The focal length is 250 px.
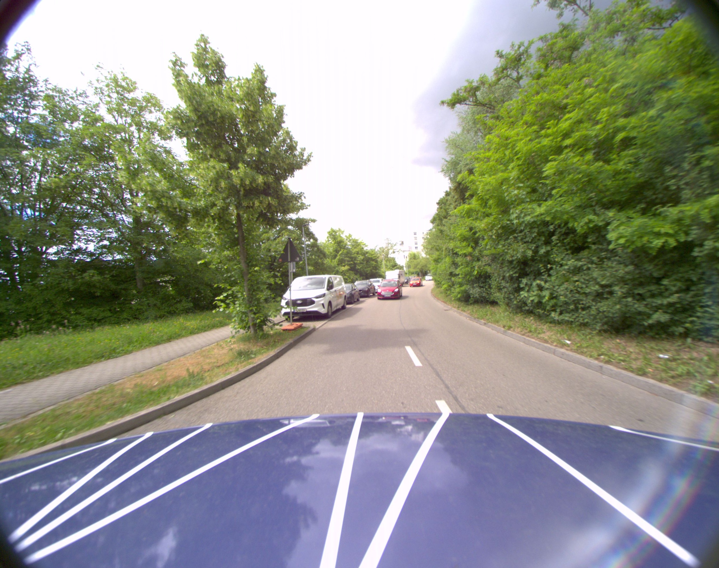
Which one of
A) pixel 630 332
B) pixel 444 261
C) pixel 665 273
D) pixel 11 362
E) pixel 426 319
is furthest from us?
pixel 444 261

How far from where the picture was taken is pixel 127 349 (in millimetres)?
6583

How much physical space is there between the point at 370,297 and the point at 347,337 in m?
16.6

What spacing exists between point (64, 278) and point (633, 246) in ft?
56.0

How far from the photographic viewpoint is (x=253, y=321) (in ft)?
22.1

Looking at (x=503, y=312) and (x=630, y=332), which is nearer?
(x=630, y=332)

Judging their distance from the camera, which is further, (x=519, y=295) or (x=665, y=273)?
(x=519, y=295)

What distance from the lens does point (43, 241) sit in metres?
10.9

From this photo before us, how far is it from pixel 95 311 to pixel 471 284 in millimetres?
16425

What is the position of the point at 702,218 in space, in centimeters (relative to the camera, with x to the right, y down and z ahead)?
(418, -84, 309)

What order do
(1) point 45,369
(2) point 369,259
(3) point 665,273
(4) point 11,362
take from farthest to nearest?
(2) point 369,259, (4) point 11,362, (1) point 45,369, (3) point 665,273

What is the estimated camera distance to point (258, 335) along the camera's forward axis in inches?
262

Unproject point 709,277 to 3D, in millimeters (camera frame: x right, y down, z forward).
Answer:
(4402, -115, 3186)

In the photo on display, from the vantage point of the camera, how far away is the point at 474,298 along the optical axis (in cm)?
1062

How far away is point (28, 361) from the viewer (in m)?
5.36

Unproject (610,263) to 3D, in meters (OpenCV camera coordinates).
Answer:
(4.52, -0.42, 4.57)

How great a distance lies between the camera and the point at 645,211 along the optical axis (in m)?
3.92

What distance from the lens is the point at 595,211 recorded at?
4.60 meters

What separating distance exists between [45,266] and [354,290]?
49.8 feet

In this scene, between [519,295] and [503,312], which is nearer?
[519,295]

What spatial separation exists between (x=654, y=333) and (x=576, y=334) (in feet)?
4.31

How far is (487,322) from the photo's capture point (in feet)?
27.7

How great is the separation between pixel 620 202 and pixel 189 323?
12.8 metres
